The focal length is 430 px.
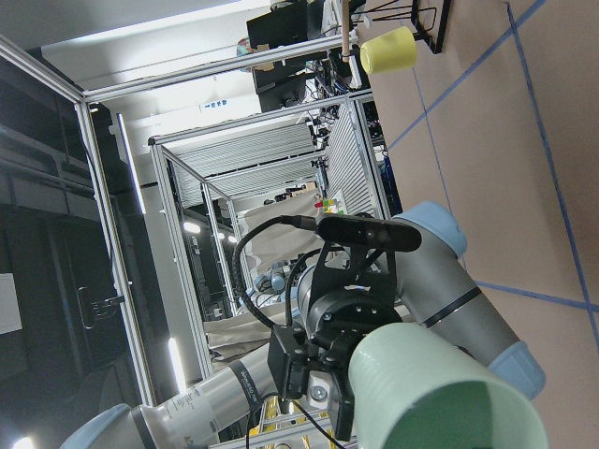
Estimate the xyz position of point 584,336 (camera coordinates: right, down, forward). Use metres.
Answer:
(0.403, 0.161, 0.612)

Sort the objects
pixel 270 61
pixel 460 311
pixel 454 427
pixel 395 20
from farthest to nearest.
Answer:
pixel 270 61 → pixel 395 20 → pixel 460 311 → pixel 454 427

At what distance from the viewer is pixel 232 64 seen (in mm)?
1358

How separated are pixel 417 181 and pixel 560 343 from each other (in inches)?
23.26

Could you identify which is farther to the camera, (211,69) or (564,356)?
(211,69)

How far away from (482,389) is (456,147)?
71.4cm

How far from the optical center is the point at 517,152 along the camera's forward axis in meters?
0.67

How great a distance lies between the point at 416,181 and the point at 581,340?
2.072 feet

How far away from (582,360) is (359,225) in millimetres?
504

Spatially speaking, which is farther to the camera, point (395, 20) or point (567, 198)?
point (395, 20)

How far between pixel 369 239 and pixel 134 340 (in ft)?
3.96

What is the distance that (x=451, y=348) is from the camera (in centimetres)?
24.2

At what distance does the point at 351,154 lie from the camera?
7.235ft

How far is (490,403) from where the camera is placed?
0.25 metres

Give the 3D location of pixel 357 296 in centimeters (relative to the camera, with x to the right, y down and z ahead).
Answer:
(4.6, 5.8, 34.5)

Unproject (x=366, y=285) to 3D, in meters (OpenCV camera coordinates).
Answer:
(0.055, 0.052, 0.362)

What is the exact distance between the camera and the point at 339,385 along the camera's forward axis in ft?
0.93

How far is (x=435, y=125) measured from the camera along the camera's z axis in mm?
961

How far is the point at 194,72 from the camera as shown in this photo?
135.8 centimetres

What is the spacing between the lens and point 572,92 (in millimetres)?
521

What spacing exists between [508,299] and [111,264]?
1.11 meters

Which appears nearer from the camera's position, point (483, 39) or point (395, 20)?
point (483, 39)

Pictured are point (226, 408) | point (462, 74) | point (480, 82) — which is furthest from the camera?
point (462, 74)
